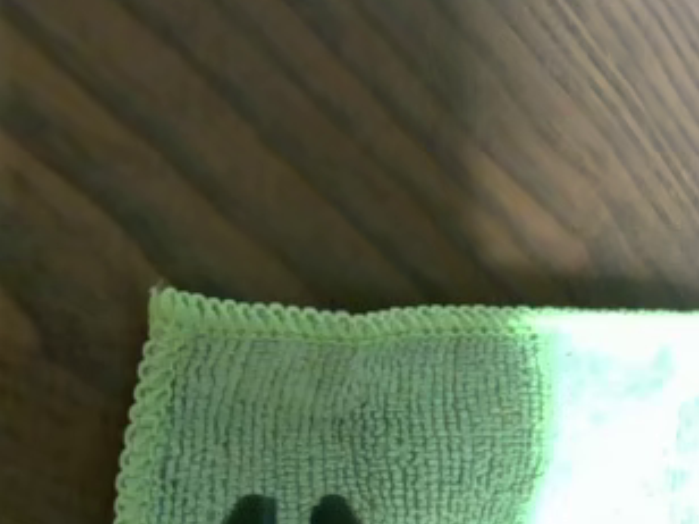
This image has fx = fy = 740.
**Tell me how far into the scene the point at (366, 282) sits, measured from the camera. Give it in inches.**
5.0 inches

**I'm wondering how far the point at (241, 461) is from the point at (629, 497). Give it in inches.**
3.6 inches

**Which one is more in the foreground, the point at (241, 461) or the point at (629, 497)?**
the point at (241, 461)

